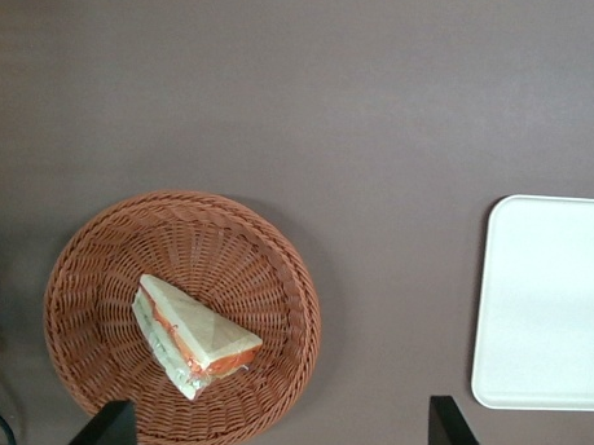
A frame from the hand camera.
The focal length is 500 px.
Looking at a transparency of this image from the side where it reads correctly, is the sandwich to the right or left?
=> Left
A vertical line starts at the photo's centre and slides sideways. To cross the sandwich before reaching a side edge, which way should it slide, right or left?
=> Left
